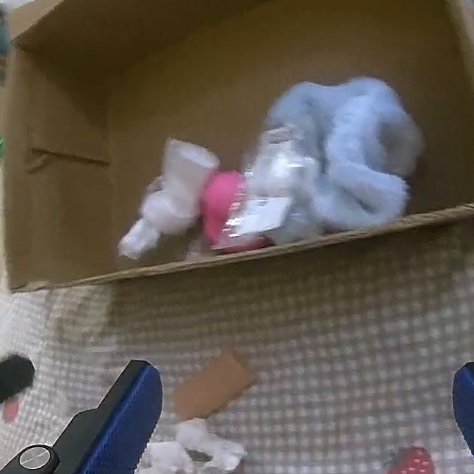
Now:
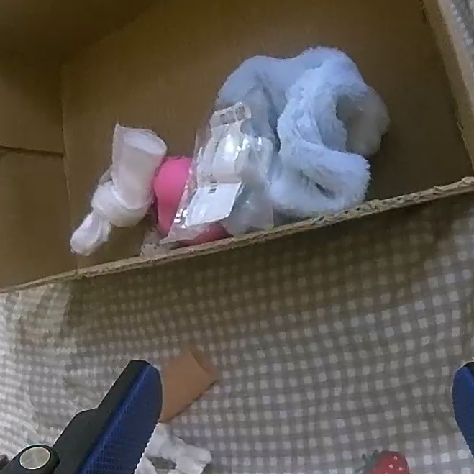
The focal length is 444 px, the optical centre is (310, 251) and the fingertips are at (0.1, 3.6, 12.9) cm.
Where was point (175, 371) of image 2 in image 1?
[214, 370]
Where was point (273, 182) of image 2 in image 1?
[320, 197]
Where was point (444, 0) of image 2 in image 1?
out of view
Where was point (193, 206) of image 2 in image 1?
[244, 216]
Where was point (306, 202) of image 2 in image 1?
[349, 217]
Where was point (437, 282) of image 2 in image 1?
[464, 292]
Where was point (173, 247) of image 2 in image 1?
[220, 253]
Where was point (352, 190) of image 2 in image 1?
[391, 207]
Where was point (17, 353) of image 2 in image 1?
[54, 350]
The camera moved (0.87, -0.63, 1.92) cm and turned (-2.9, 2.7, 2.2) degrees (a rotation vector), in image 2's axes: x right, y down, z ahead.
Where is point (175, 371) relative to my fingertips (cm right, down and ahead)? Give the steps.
Match in image 1: (214, 370)
Lens distortion: too large to triangulate
Estimated depth ≈ 21.6 cm
Right of the camera ≈ -7.0 cm
Down from the camera ≈ 6.2 cm
Offset = (right, down, depth) - fingertips = (-7.0, 6.2, 21.6) - (0.1, 3.6, 12.9) = (-7.1, 2.6, 8.7) cm
Between the fingers? no
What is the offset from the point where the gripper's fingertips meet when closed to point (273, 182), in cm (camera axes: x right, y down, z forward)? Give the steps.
Match in image 1: (320, 197)
Lens distortion: small
With the camera's turn undone = (320, 197) rotated by (2.9, -2.7, -2.2) degrees = (297, 174)
Disparity in x = 297 - 273 = 24 px
Pixels from centre = 297 - 310 = -13 px
Depth = (focal length · move right - pixels from centre · move ahead) / disparity = (444 · 0.87 - (-13) · 1.92) / 24 = (386.28 - (-24.96)) / 24 = 411.24 / 24 = 17.1 cm
Right of the camera = (x - centre x) · depth / focal length = (273 - 310) · 17.1 / 444 = -1.4 cm
Down from the camera = (y - centre y) · depth / focal length = (182 - 251) · 17.1 / 444 = -2.7 cm
Offset = (right, down, depth) - fingertips = (-1.4, -2.7, 17.1) - (0.1, 3.6, 12.9) = (-1.5, -6.3, 4.2) cm
Between the fingers? no
